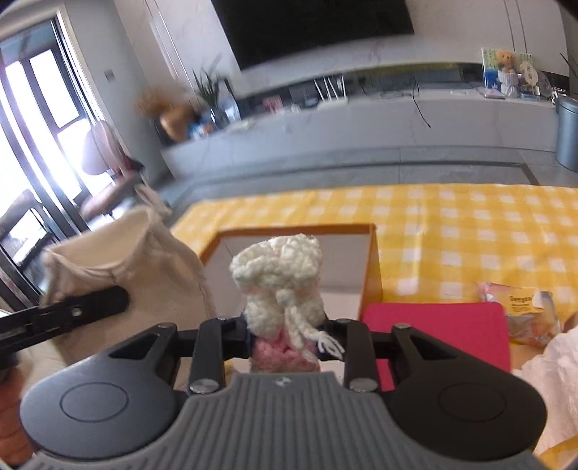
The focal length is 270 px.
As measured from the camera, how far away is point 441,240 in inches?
13.81

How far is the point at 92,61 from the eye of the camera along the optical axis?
1.39 meters

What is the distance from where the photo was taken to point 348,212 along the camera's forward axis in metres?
0.47

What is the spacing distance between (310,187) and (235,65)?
3.536 feet

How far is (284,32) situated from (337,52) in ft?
1.11

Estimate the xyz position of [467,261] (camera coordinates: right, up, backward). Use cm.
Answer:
(24.8, -2.5, -30.9)

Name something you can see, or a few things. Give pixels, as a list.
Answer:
- open box (372, 253)
- snack packet (523, 314)
- crumpled white tissue (552, 380)

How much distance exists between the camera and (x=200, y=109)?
74.60 inches

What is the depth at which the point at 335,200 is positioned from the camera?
50.0 centimetres

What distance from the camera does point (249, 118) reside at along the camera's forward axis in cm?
176.7

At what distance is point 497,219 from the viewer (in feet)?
1.10

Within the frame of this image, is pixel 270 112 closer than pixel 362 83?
No

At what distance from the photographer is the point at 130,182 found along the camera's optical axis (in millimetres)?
1334

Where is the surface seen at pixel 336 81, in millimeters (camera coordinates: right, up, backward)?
(307, 974, -1411)

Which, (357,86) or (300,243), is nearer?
(300,243)

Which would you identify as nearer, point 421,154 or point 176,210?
point 421,154

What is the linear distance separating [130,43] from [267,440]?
8.864ft

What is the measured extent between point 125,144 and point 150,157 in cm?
29.1
